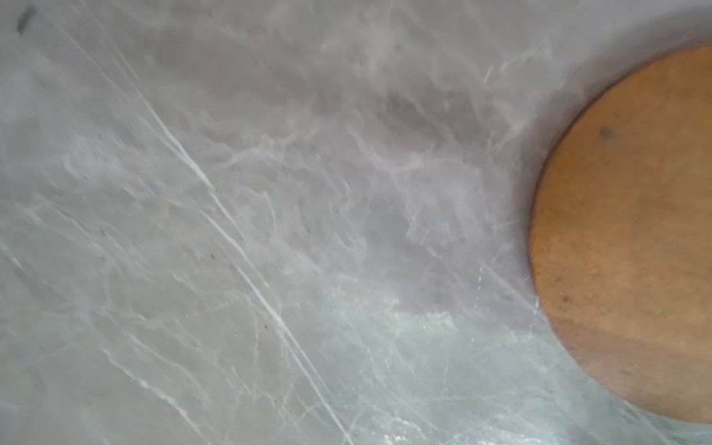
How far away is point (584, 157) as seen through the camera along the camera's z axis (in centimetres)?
13.0

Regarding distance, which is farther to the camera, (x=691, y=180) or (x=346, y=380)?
(x=346, y=380)

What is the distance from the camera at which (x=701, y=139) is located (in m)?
0.122

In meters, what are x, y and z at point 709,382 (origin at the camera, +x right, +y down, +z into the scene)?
(0.113, 0.048, 0.131)

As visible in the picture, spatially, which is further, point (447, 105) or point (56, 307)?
point (56, 307)

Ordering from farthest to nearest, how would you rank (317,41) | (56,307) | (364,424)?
(56,307) > (364,424) > (317,41)

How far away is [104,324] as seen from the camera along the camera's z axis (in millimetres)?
210

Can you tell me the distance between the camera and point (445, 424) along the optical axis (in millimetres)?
169

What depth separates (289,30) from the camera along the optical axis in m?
0.162

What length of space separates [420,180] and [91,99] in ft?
0.444

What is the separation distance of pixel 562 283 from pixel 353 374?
0.286 feet

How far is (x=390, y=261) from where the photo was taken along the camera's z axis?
6.50 inches

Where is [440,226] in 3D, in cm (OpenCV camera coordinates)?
(3.1, 0.1, 15.7)

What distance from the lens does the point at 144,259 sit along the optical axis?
7.78 inches

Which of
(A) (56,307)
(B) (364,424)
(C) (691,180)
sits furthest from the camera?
(A) (56,307)

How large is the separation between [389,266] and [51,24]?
0.524 feet

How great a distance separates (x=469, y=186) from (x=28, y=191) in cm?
18.8

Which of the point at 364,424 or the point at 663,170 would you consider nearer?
the point at 663,170

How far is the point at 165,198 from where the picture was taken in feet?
0.621

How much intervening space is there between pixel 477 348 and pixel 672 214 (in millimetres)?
77

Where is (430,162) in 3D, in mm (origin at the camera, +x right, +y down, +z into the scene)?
(26, -20, 155)

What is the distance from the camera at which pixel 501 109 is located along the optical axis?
0.474 ft

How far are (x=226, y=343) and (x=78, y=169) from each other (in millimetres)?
91
